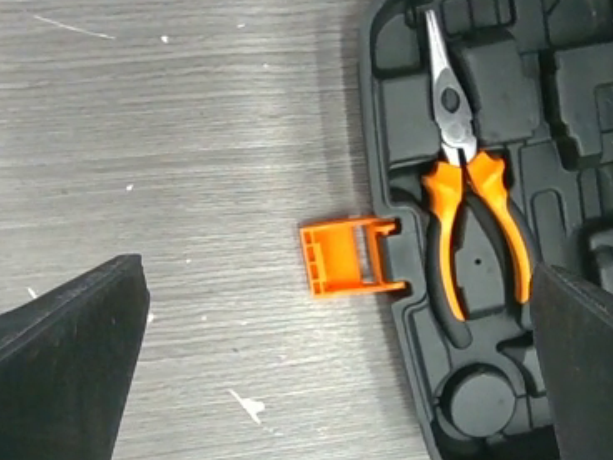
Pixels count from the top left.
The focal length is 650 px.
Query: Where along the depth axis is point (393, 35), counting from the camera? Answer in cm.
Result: 31.2 cm.
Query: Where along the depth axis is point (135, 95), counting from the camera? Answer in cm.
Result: 31.3 cm.
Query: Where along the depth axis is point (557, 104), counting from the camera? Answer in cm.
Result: 30.6 cm.
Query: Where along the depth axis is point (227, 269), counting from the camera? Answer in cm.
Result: 32.9 cm.
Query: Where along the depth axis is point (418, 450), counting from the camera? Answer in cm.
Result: 35.4 cm.
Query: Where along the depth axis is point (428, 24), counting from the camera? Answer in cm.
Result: 30.1 cm.
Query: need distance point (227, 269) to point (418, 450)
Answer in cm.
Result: 14.3 cm.
